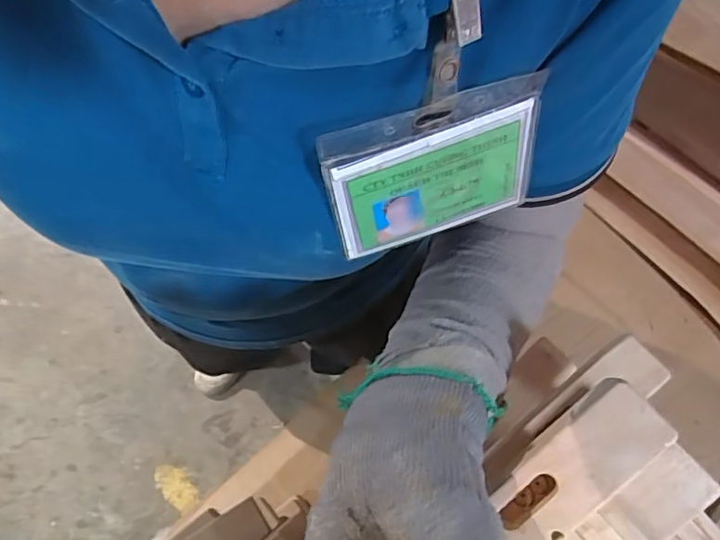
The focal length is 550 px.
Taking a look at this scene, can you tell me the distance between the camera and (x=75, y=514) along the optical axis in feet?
4.11

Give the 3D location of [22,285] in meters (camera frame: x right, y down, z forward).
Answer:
(-0.850, 0.039, 1.393)

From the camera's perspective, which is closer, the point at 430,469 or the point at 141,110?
the point at 430,469

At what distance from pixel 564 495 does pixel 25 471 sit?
1.42 m

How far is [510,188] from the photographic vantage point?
281mm

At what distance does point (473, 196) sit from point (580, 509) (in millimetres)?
147

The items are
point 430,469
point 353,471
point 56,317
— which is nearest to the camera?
point 430,469

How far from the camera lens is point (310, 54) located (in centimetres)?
20.1

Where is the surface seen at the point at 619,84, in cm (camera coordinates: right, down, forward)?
(11.8, -8.4, 25.1)

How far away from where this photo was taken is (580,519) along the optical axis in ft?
0.73

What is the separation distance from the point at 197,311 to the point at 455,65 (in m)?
0.26

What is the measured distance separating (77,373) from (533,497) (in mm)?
1315

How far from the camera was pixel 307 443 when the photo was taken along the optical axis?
23.37 inches

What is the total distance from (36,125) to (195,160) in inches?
2.52

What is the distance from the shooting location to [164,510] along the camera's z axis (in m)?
1.24

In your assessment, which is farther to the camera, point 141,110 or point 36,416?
point 36,416

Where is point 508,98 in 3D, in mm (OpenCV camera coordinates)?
(63, -73, 235)

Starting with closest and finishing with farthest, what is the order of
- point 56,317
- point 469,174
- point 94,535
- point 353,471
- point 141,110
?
point 353,471 → point 141,110 → point 469,174 → point 94,535 → point 56,317

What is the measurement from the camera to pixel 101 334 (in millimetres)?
1341

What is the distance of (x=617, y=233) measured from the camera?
2.129 ft

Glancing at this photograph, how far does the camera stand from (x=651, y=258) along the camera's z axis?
630mm

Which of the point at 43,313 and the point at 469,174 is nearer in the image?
the point at 469,174

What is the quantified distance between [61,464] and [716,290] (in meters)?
1.36
